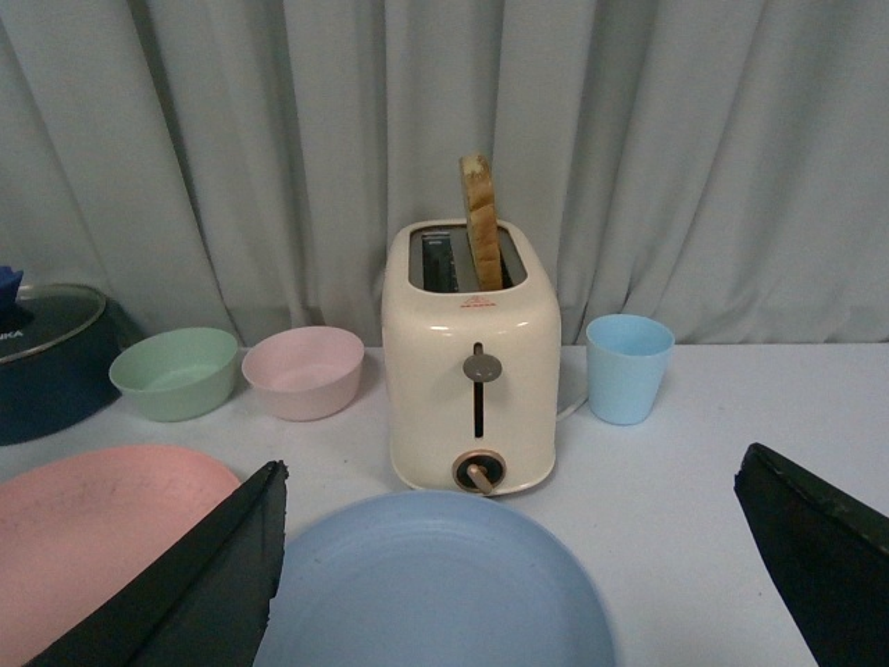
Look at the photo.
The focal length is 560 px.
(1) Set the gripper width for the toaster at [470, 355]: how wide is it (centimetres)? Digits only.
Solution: 12.2
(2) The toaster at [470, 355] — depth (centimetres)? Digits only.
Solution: 36.0
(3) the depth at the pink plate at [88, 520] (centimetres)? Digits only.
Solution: 41.3
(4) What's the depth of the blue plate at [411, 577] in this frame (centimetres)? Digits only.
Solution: 36.9
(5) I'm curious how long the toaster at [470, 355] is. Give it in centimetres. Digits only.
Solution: 19.0
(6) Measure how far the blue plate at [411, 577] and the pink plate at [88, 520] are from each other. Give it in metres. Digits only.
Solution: 0.252
